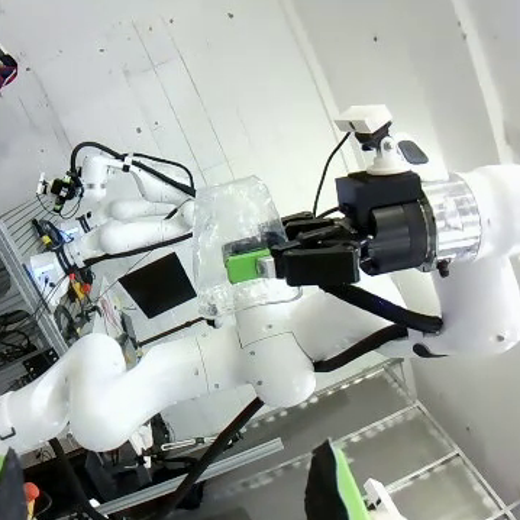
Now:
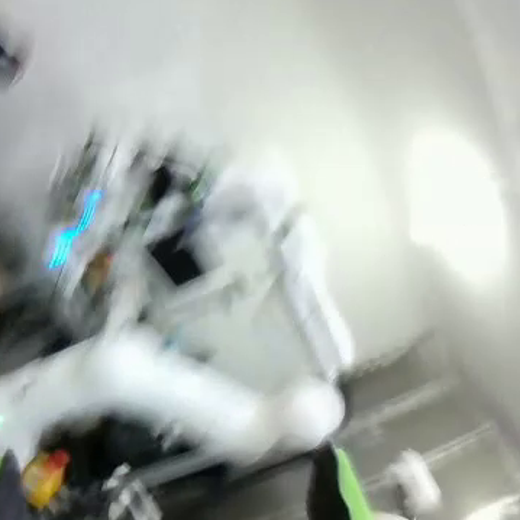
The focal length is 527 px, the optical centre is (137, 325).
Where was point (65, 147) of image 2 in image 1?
[44, 167]
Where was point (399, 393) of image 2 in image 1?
[368, 418]
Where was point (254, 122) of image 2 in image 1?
[231, 148]
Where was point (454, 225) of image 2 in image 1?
hidden
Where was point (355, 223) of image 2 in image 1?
hidden
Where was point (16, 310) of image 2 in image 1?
out of view
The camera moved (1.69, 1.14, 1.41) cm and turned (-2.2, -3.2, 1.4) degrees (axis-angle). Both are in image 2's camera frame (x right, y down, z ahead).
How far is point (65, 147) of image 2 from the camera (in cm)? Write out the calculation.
Match in image 1: (44, 167)
Lens distortion: too large to triangulate
Depth ≈ 342.4 cm
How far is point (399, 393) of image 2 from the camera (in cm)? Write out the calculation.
Match in image 1: (368, 418)
Lens distortion: too large to triangulate
Depth ≈ 350.2 cm
